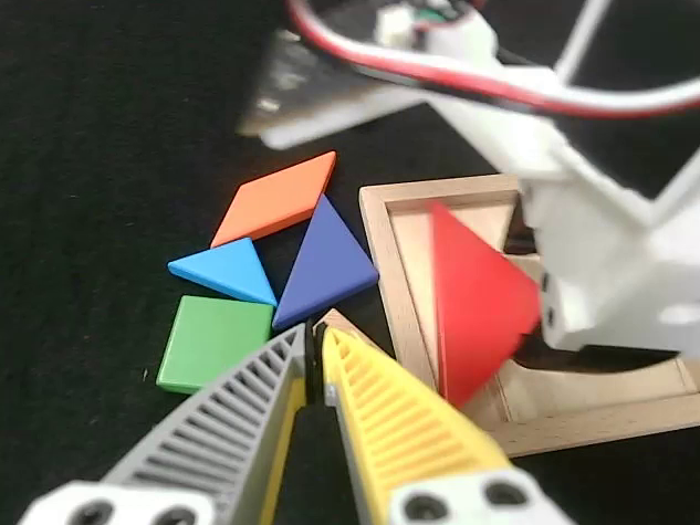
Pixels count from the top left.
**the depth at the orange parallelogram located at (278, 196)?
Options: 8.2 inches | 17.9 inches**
8.2 inches

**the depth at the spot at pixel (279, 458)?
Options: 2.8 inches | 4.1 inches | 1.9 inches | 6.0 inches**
4.1 inches

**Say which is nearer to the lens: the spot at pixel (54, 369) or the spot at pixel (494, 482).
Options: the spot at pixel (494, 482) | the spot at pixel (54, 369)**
the spot at pixel (494, 482)

